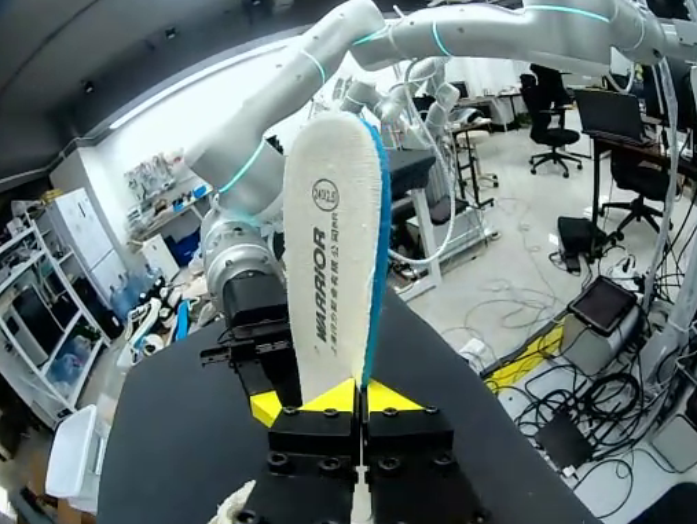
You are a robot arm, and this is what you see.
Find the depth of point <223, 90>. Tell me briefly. I'd say 361 centimetres.
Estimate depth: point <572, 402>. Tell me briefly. Estimated at 68 centimetres.
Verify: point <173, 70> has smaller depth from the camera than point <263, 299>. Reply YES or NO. NO
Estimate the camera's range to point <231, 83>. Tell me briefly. The depth is 361 centimetres.
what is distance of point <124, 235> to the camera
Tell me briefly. Approximately 340 centimetres.
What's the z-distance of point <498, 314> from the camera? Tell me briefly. Roughly 132 centimetres from the viewpoint.
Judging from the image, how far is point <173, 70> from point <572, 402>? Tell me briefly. About 528 centimetres apart.
